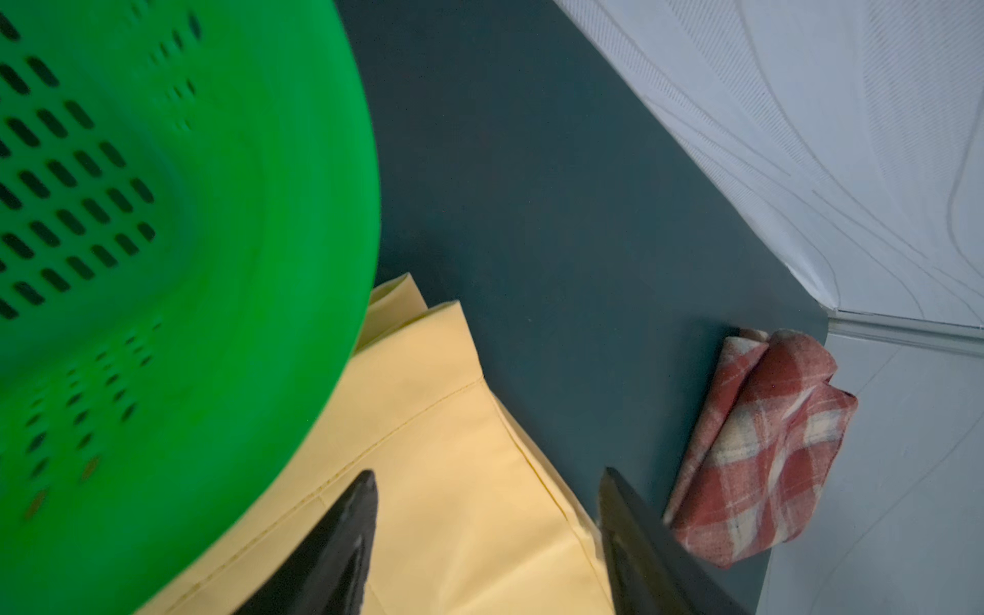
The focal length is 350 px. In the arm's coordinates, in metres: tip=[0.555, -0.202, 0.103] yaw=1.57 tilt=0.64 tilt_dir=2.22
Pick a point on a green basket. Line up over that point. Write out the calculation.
Green basket: at (189, 180)
Going straight down, the gripper lands at: (392, 395)
Gap right in the picture ≈ -0.069 m
Gap up in the picture ≈ 0.086 m
Picture right, in the arm's axes = (cos(yaw), sin(yaw)) = (cos(1.57), sin(1.57)) = (0.001, 1.000)
Picture up, in the arm's axes = (-sin(yaw), cos(yaw)) = (-1.000, 0.001)
Move = gap right * picture right + gap up * picture up = -0.069 * (0.001, 1.000) + 0.086 * (-1.000, 0.001) = (-0.086, -0.069) m
New position = tip + move = (0.555, -0.202) + (-0.086, -0.069) = (0.469, -0.271) m
Distance to move = sqrt((-0.086)^2 + (-0.069)^2) = 0.110 m
Lined up to begin with (within 0.02 m)? 0.110 >= 0.02, so no
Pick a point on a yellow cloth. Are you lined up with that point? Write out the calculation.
Yellow cloth: at (487, 534)
Going straight down, the gripper lands at: (392, 395)
Gap right in the picture ≈ 0.053 m
Gap up in the picture ≈ -0.088 m
Picture right, in the arm's axes = (cos(yaw), sin(yaw)) = (cos(1.57), sin(1.57)) = (0.001, 1.000)
Picture up, in the arm's axes = (-sin(yaw), cos(yaw)) = (-1.000, 0.001)
Move = gap right * picture right + gap up * picture up = 0.053 * (0.001, 1.000) + (-0.088) * (-1.000, 0.001) = (0.088, 0.053) m
New position = tip + move = (0.555, -0.202) + (0.088, 0.053) = (0.643, -0.149) m
Distance to move = sqrt(0.088^2 + 0.053^2) = 0.103 m
Lined up (within 0.02 m)? 0.103 >= 0.02, so no
